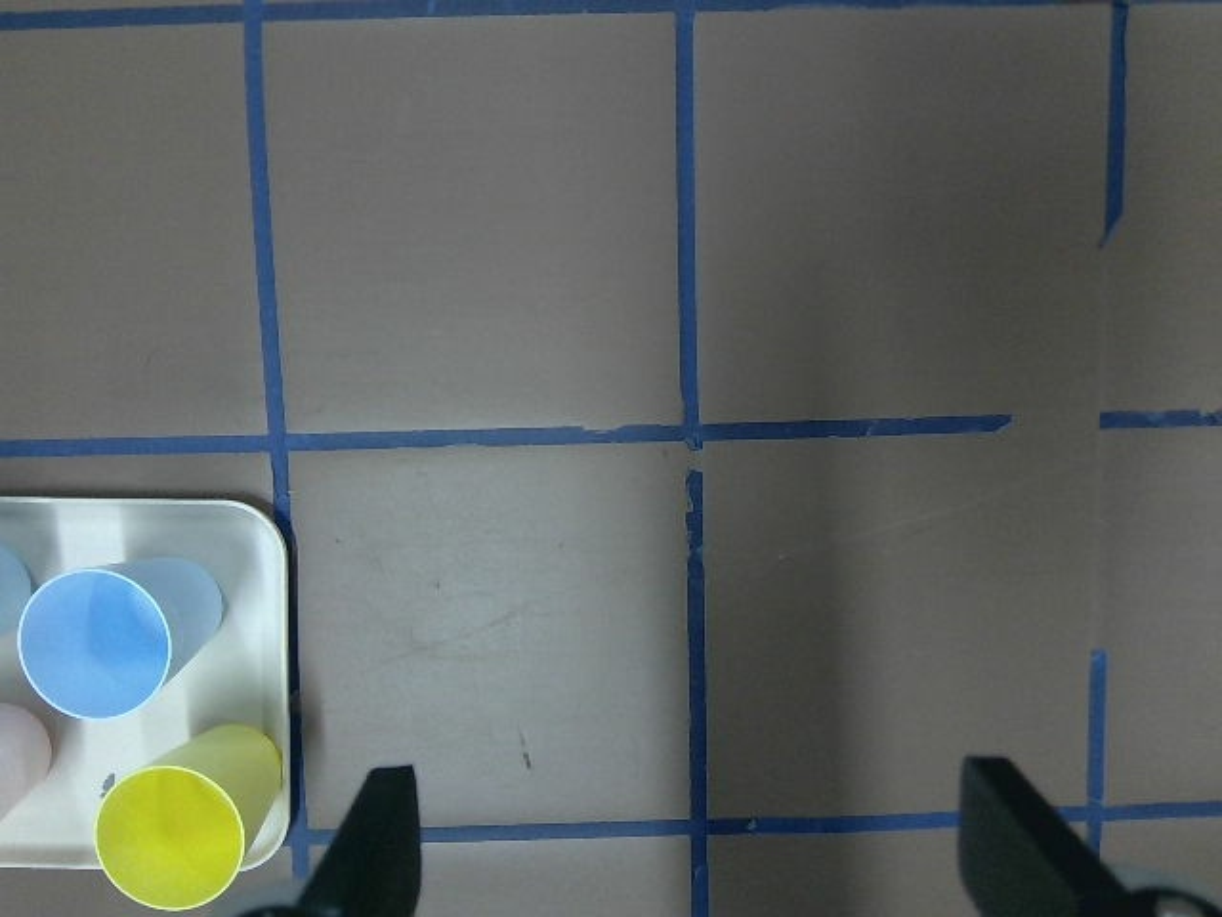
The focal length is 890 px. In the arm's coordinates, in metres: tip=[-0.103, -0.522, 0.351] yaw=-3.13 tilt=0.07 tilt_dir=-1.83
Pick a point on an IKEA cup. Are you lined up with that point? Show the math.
IKEA cup: at (111, 631)
Going straight down, the gripper lands at: (632, 530)
Offset right in the image ≈ -0.288 m
Offset up in the image ≈ -0.044 m
Image right, in the arm's axes = (cos(yaw), sin(yaw)) = (cos(-3.13), sin(-3.13)) = (-1.000, -0.012)
Image up, in the arm's axes = (-sin(yaw), cos(yaw)) = (0.012, -1.000)
Move = offset right × image right + offset up × image up = -0.288 × (-1.000, -0.012) + (-0.044) × (0.012, -1.000) = (0.287, 0.047) m
Target = tip + move = (-0.103, -0.522) + (0.287, 0.047) = (0.184, -0.475) m
Length of the move = √(0.287² + 0.047²) = 0.291 m
Lined up (within 0.02 m)? 0.291 ≥ 0.02, so no
